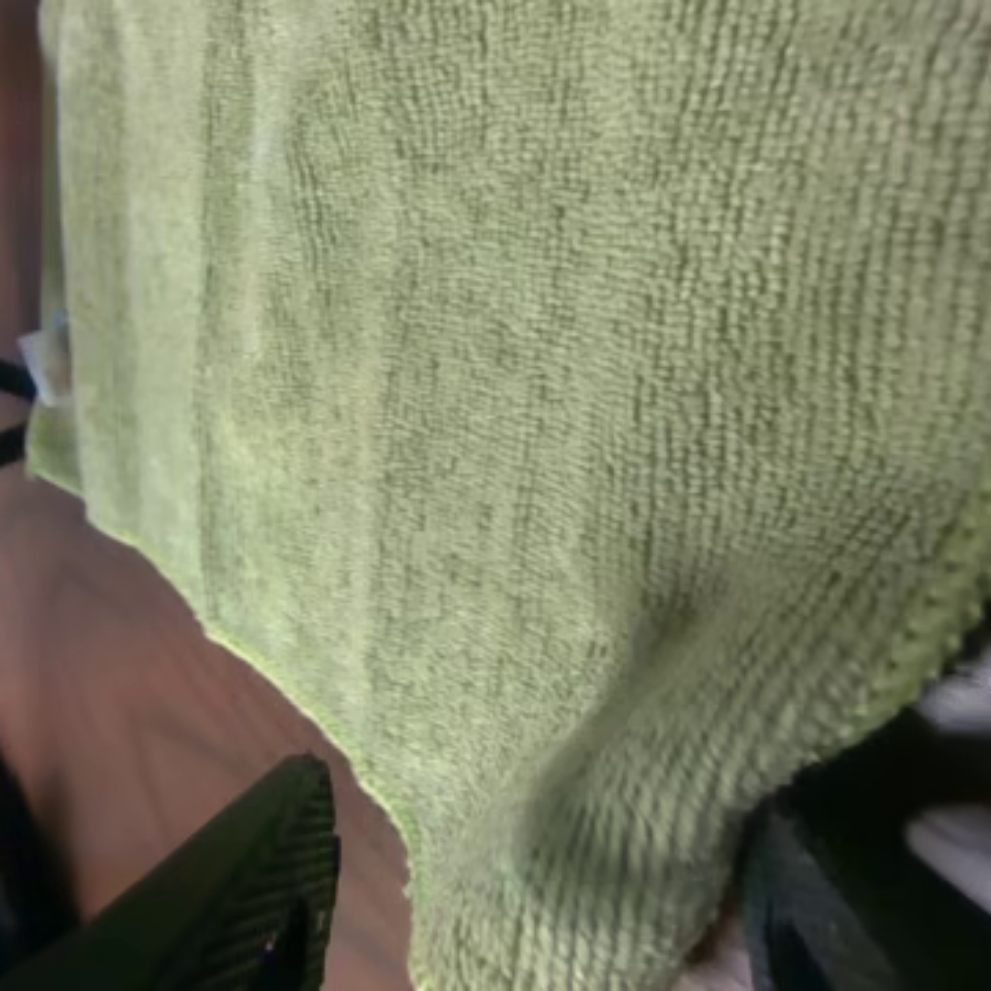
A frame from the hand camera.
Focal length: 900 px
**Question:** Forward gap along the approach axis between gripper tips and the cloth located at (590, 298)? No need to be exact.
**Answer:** Around 3 centimetres.

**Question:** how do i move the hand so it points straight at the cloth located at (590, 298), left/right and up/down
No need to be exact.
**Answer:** 1 centimetre to the right and 5 centimetres up.

